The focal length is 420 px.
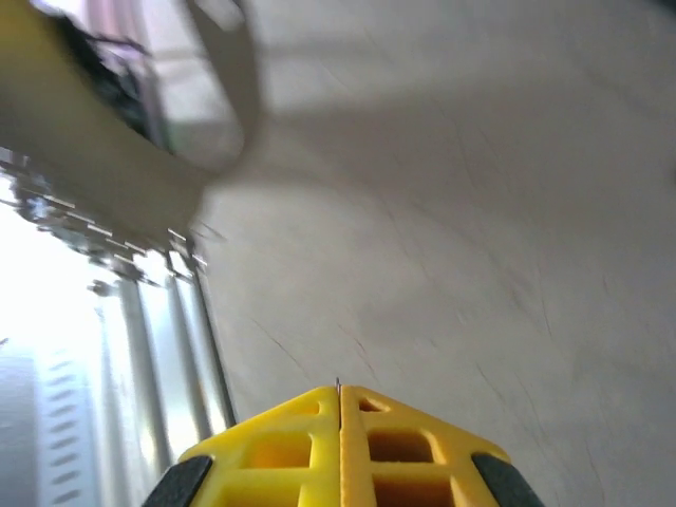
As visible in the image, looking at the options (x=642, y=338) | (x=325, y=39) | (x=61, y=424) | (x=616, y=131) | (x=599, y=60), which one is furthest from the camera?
(x=325, y=39)

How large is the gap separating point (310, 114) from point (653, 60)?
28.4 cm

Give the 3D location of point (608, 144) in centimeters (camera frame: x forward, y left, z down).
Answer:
(31.0, -20.8, -8.4)

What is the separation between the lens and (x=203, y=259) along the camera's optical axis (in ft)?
1.059

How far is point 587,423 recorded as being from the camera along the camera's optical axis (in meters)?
0.238

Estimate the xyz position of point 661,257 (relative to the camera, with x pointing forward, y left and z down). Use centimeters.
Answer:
(27.0, -21.6, 0.1)

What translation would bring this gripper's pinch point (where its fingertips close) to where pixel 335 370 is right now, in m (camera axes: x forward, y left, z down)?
(0.180, 0.000, 0.041)

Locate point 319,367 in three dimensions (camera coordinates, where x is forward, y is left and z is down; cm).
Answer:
(27.5, 0.9, 7.4)

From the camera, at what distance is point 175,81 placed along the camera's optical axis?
41.3 cm

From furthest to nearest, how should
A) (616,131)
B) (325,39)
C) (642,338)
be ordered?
1. (325,39)
2. (616,131)
3. (642,338)

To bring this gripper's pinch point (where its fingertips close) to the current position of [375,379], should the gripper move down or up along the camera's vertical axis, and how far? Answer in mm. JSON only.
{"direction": "down", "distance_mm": 45}

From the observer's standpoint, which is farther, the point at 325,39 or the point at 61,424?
the point at 325,39

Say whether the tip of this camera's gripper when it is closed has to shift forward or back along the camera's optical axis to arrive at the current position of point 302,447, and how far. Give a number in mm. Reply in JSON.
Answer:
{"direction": "back", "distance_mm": 20}

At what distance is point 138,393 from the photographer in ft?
0.939

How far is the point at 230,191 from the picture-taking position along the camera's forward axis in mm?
346

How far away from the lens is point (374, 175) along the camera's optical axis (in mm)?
330

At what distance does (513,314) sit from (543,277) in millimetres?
34

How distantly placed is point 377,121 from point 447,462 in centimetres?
32.5

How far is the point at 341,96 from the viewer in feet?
1.215

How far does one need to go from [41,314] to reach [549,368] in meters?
0.371

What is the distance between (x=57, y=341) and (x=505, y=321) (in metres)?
0.325

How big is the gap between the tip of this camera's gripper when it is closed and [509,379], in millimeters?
198

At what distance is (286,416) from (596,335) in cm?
25.1

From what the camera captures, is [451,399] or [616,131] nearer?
[451,399]

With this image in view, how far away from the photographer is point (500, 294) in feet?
0.908

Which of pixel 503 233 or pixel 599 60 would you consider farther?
pixel 599 60

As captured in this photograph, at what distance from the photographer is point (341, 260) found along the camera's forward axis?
0.999 feet
